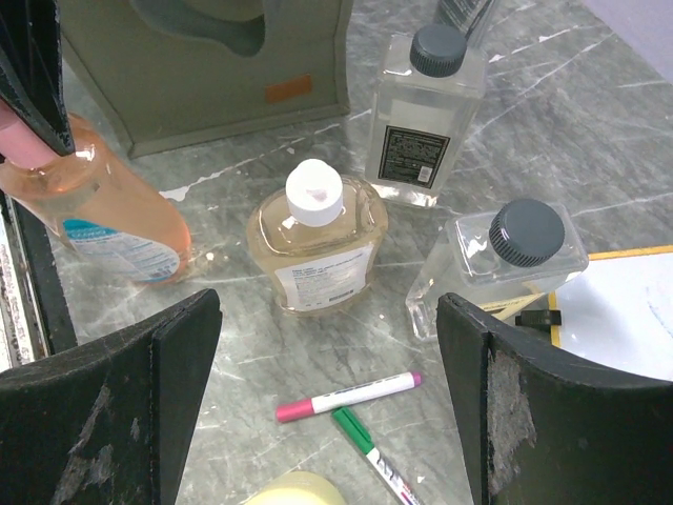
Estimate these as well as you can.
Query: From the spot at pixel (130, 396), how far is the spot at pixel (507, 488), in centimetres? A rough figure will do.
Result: 8 centimetres.
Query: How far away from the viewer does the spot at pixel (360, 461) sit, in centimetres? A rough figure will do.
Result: 33 centimetres.
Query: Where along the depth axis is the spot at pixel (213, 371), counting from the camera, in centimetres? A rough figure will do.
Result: 35 centimetres.
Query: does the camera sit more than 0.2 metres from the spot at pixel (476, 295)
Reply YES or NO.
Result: YES.
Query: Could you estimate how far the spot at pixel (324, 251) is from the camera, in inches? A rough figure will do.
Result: 10 inches.
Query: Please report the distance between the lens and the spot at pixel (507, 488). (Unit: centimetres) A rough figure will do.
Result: 9 centimetres.
